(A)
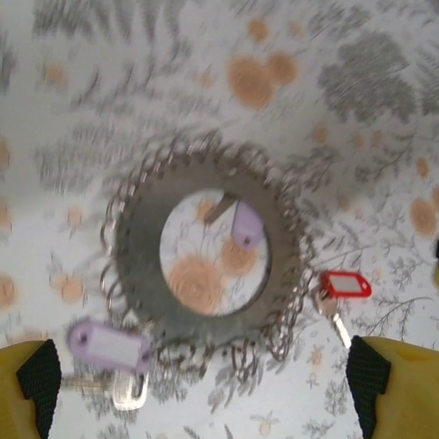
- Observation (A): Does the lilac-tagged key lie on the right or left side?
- Left
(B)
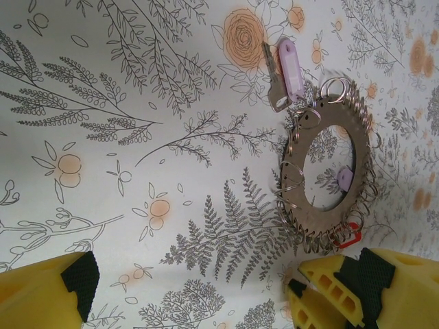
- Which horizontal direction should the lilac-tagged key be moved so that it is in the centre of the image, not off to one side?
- Left
